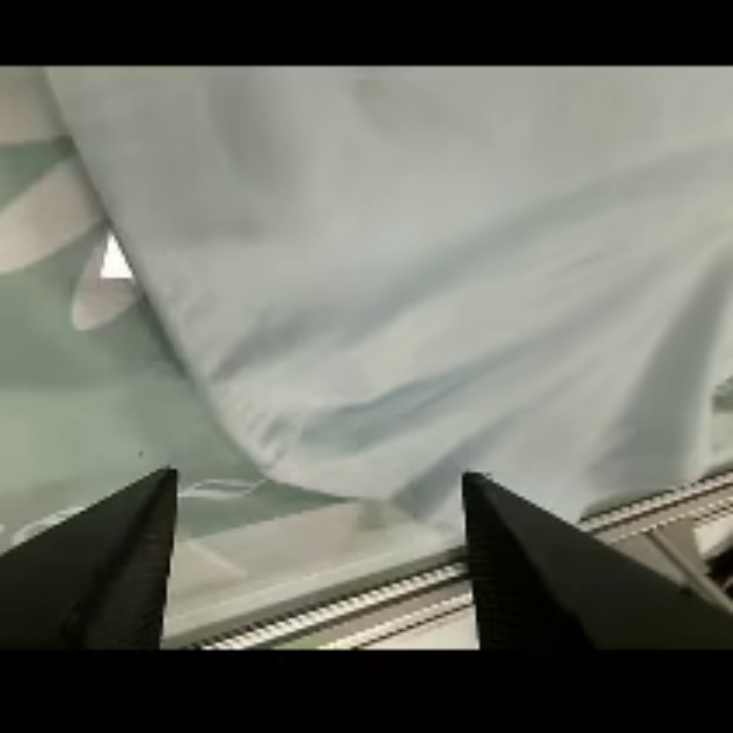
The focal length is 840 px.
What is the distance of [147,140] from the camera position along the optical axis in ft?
0.471

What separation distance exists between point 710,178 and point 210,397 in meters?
0.166

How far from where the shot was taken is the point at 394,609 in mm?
327

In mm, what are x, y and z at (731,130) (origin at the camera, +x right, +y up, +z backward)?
(105, 68, -245)

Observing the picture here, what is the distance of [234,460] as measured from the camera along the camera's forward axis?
0.216 meters

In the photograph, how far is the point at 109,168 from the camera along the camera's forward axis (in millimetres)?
143

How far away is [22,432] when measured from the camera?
170 mm

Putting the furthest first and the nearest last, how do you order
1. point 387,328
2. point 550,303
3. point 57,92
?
point 550,303 > point 387,328 > point 57,92

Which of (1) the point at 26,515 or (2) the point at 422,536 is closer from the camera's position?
(1) the point at 26,515

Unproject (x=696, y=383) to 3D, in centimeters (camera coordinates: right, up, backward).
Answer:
(13.8, -0.7, -35.6)

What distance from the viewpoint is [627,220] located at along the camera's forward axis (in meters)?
0.245

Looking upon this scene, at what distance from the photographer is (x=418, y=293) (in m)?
0.213

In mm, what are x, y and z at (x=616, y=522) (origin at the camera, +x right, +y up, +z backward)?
(122, -77, -414)

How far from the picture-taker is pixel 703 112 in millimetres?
231

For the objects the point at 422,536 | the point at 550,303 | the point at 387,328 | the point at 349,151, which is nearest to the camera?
the point at 349,151

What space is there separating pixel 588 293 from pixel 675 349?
8.1 cm

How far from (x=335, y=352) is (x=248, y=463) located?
3.9cm

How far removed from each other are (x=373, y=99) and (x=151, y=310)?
0.062m

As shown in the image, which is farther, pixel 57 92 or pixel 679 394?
pixel 679 394

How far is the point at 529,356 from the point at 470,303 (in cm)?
4.5

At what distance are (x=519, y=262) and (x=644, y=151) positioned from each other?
1.74 inches

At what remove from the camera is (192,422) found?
0.197m
